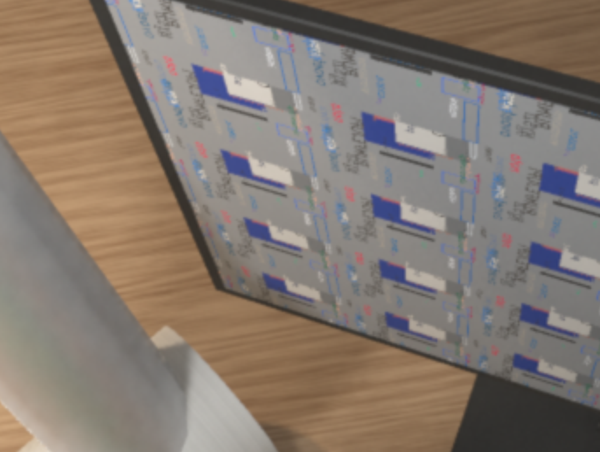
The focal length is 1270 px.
Prompt: Is the point at column 9, row 253 more remote from the camera than the point at column 546, row 284?
Response: no

Prompt: Given the point at column 303, row 42 and the point at column 102, row 419, return the one farther from the camera. Tell me briefly.
Response: the point at column 102, row 419

Prompt: Compare the depth of the point at column 48, row 342 and the point at column 550, row 328; which is closer to the camera? Tell me briefly.
Response: The point at column 48, row 342 is closer.

Prompt: How far is the point at column 9, row 253 from the monitor seen at column 590, row 284? Tell me briefly.
Response: That's roughly 0.260m.

